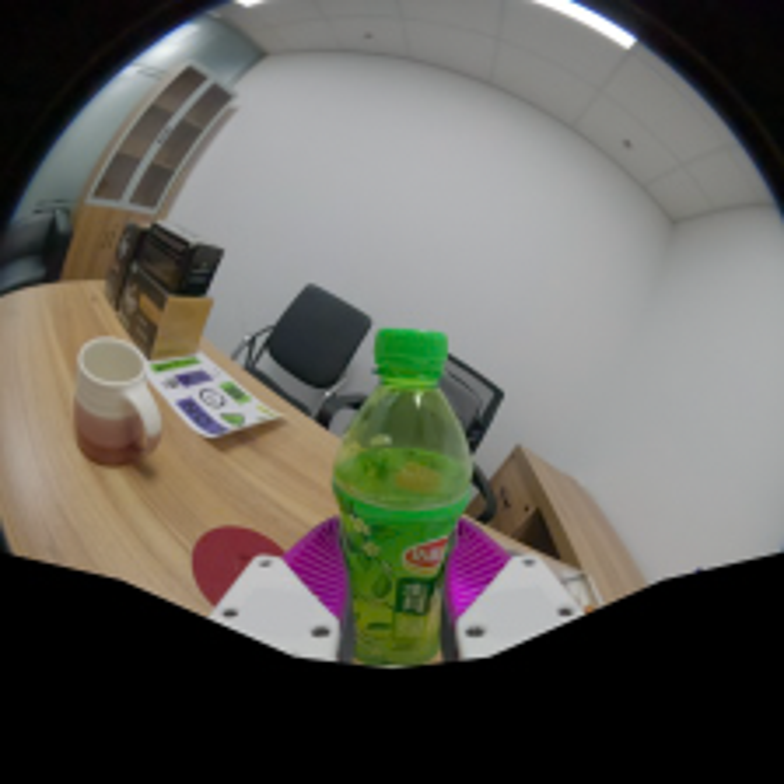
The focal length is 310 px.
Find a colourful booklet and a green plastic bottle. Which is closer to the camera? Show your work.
Colourful booklet: pixel (208, 400), depth: about 33.2 cm
Green plastic bottle: pixel (400, 491), depth: about 9.0 cm
Depths: 9.0 < 33.2
Answer: green plastic bottle
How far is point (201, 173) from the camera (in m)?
1.47
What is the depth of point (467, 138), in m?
1.25
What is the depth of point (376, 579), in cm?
9.9
